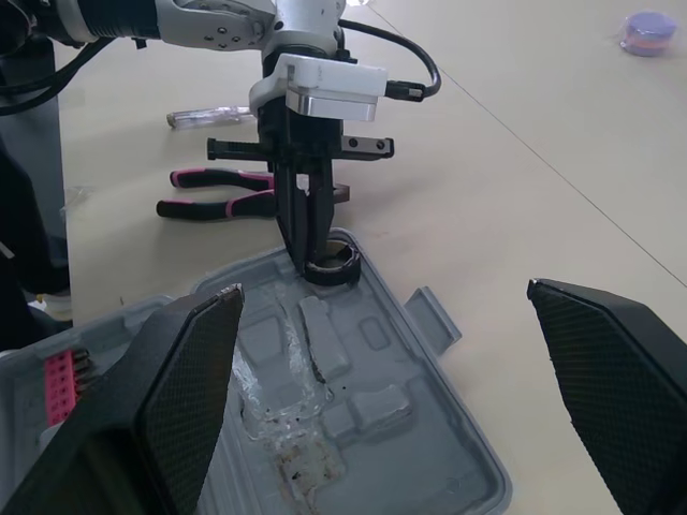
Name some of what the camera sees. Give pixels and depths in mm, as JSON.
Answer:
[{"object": "screwdriver", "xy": [209, 115], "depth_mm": 423}]

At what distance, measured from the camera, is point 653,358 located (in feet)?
0.205

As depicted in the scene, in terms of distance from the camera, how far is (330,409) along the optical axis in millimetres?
242

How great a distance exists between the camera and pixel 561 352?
88 mm

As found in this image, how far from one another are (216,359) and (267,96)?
20.2 centimetres

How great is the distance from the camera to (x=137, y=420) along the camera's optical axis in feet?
0.179

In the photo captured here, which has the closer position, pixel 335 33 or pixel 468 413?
pixel 468 413

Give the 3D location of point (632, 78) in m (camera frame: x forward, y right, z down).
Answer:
(0.462, 0.320, -0.200)

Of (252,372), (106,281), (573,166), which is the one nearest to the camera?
(252,372)

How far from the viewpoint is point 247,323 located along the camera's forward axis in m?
0.279

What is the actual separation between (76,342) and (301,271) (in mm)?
146

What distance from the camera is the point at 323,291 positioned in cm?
29.0

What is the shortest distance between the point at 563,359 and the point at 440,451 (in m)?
0.161

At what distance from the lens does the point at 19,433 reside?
0.242 m

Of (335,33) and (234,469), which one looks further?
(335,33)

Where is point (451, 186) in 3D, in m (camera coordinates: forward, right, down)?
(0.371, 0.094, -0.064)

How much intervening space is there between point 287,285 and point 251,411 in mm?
87

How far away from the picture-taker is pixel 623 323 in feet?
0.229
